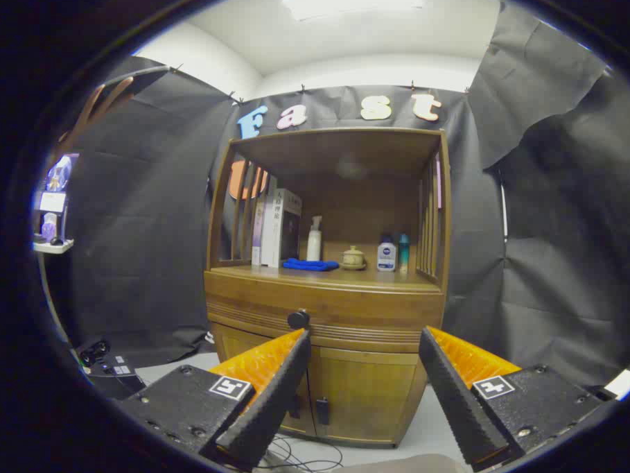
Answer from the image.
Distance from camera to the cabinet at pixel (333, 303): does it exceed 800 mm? no
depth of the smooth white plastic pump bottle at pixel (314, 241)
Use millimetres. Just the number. 771
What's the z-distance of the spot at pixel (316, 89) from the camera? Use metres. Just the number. 1.253
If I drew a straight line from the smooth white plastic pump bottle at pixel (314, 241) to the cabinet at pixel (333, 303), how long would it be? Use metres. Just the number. 0.384
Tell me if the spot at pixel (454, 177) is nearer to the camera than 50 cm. no
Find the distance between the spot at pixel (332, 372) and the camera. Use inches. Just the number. 16.0
